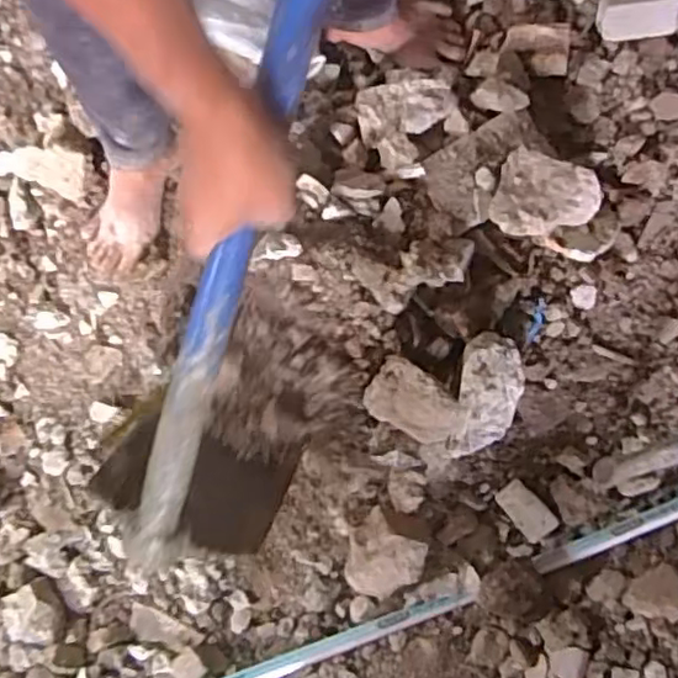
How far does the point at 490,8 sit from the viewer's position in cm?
95.3

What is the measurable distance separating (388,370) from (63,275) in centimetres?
45.0

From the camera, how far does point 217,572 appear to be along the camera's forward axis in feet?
2.957

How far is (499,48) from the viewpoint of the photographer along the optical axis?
3.088ft

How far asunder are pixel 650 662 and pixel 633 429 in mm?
255

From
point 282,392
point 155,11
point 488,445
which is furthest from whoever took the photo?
point 488,445

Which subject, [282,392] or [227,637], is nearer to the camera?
[282,392]

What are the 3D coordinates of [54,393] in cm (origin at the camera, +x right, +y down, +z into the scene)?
(-37.5, 7.2, 95.3)

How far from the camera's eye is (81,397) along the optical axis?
93.8 cm

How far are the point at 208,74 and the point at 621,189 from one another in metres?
0.625

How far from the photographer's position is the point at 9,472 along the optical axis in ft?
3.084

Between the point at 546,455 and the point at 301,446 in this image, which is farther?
the point at 546,455

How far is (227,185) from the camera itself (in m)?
0.468

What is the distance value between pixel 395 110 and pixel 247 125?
0.466 metres

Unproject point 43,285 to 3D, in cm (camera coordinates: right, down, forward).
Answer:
(-38.7, -7.1, 94.8)

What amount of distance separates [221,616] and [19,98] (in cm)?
73.0

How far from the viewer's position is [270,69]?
0.482 meters

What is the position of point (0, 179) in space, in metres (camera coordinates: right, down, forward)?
(-0.454, -0.214, 0.968)

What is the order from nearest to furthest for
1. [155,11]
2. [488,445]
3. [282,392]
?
[155,11]
[282,392]
[488,445]

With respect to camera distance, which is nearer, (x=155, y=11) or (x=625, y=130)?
(x=155, y=11)

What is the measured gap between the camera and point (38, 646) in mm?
894

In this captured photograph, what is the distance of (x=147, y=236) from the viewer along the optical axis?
887mm

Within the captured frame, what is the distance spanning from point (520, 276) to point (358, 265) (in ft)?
0.706
